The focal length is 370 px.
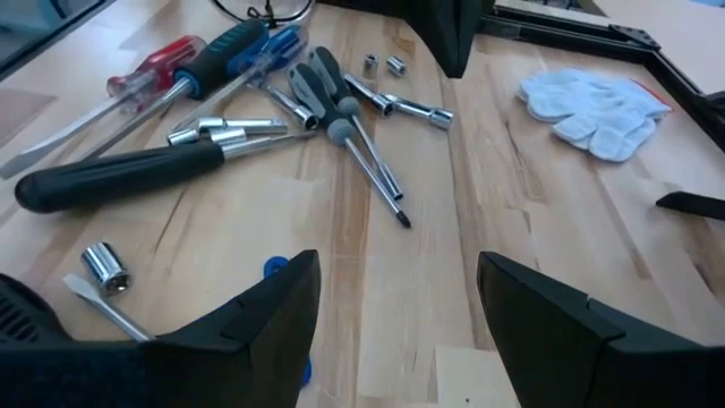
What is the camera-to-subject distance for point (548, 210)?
1.011 ft

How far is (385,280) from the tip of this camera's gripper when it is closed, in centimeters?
13.2

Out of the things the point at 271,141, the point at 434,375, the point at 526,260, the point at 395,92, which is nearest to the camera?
the point at 434,375

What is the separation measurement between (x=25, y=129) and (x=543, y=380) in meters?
0.37

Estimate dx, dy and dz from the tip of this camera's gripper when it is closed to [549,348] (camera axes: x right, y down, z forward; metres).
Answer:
(0.025, 0.010, -0.038)

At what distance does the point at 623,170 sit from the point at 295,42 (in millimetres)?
360

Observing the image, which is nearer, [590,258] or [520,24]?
[590,258]

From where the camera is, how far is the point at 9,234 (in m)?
0.22

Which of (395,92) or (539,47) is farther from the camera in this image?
(539,47)

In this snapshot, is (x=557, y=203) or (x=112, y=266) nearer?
(x=112, y=266)

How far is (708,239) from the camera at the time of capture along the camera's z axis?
316mm

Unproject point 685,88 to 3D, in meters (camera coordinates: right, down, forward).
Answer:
(0.424, -0.154, 0.482)

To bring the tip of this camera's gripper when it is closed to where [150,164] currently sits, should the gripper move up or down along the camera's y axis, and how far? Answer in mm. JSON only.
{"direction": "up", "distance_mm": 45}

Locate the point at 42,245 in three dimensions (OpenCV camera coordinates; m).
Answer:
(-0.193, 0.024, 0.216)

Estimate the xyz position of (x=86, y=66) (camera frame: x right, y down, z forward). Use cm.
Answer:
(-26.0, -12.9, 33.6)

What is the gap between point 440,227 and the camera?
10.87 inches

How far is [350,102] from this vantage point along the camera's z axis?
32.7cm

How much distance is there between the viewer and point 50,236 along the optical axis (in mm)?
220

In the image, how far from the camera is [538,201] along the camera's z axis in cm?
31.4

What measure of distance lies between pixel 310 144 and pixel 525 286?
258 mm

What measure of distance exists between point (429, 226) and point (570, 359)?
0.21 meters

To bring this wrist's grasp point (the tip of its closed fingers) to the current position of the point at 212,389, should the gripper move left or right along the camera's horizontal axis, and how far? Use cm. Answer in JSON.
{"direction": "left", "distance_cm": 3.0}

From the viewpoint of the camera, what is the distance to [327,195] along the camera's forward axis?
0.915 ft

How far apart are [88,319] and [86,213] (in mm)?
77

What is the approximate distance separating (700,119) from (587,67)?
0.493 ft

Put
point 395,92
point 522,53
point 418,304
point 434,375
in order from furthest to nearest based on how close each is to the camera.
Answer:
1. point 522,53
2. point 395,92
3. point 418,304
4. point 434,375

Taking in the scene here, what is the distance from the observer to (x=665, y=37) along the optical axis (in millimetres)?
665
